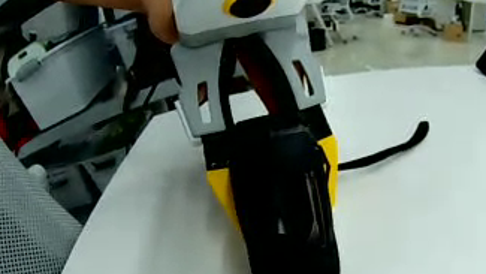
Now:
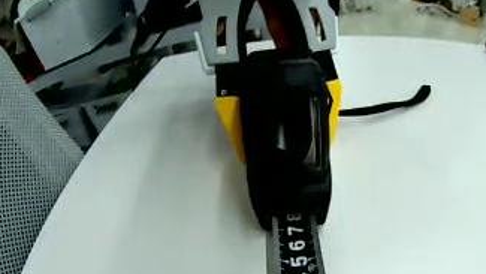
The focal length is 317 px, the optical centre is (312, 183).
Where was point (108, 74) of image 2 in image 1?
[103, 130]
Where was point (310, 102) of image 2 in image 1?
[306, 178]
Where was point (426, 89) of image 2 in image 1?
[424, 125]
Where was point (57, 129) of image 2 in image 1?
[52, 203]
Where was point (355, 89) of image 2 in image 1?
[351, 138]
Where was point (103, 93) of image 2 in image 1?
[101, 150]
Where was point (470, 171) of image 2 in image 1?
[478, 209]
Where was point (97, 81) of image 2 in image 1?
[94, 137]
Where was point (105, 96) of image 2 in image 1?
[102, 153]
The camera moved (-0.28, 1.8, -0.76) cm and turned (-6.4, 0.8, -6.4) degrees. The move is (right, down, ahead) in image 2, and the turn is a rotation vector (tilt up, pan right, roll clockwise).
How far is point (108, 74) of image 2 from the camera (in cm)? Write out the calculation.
Same point in image 1: (103, 130)
Lens distortion: too large to triangulate
Depth by eye ≈ 129.9 cm
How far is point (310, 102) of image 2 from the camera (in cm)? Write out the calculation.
Same point in image 1: (306, 178)
Lens distortion: small
With the camera's turn undone = (306, 178) rotated by (6.4, -0.8, 6.4) degrees = (304, 142)
Shift in y = 142 - 102 = 40 px
Pixels from centre = 142 - 183 = -41 px
Depth = (focal length × move down - pixels from centre × move ahead) / shift = (317 × 1.8 - (-41) × (-0.76)) / 40 = (570.6 - 31.16) / 40 = 539.44 / 40 = 13.5 cm
